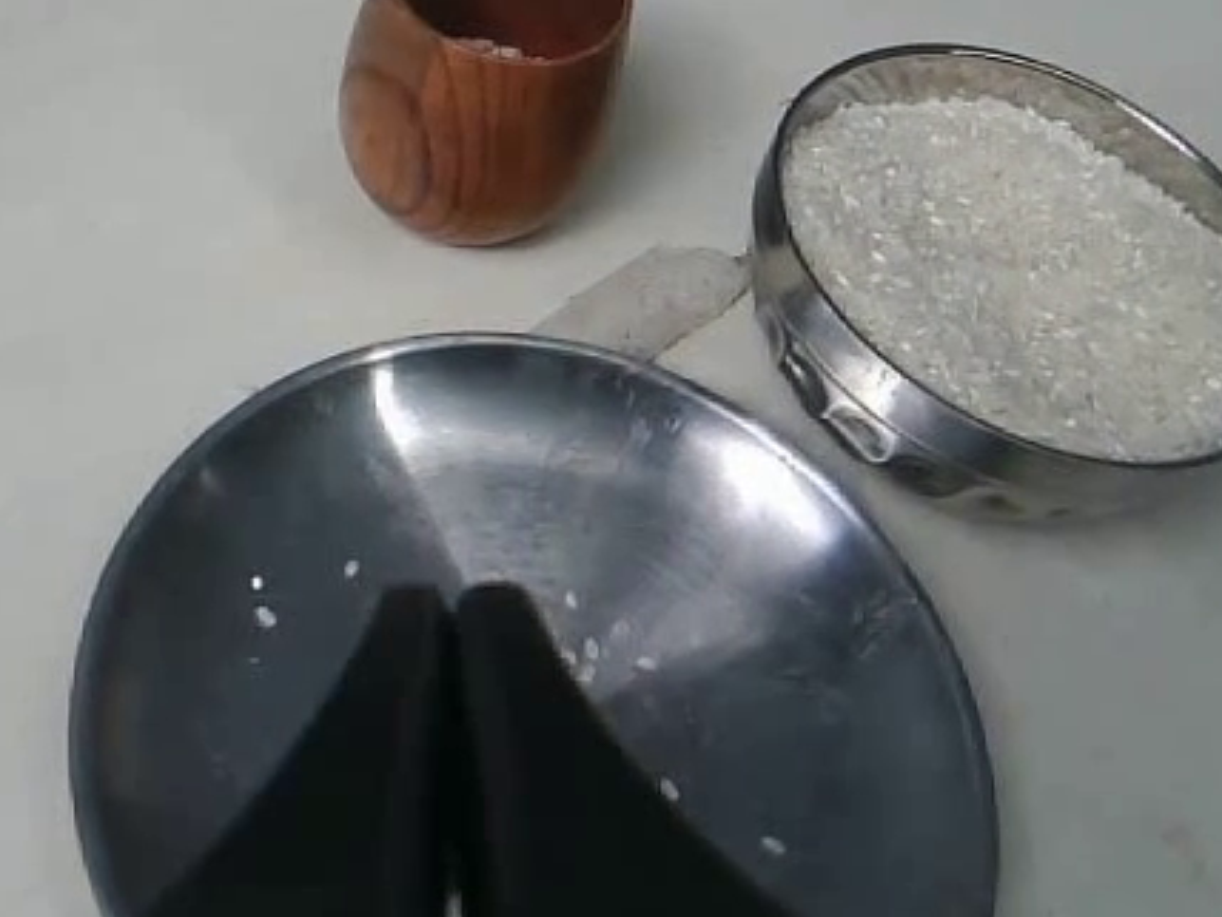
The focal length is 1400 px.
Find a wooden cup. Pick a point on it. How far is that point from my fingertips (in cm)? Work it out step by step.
Where the fingertips would meet: at (454, 695), depth ≈ 12.0 cm
Wooden cup: at (468, 129), depth ≈ 35.3 cm
Ahead = object depth - fingertip depth = 35.3 - 12.0 = 23.3 cm
Right of the fingertips ≈ 0.7 cm
Down from the fingertips ≈ -8.0 cm
Distance = √(ahead² + right² + down²) = √(23.3² + 0.7² + (-8.0)²) = 24.6 cm
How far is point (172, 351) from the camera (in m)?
0.36
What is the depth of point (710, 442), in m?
0.36
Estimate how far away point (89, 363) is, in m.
0.35
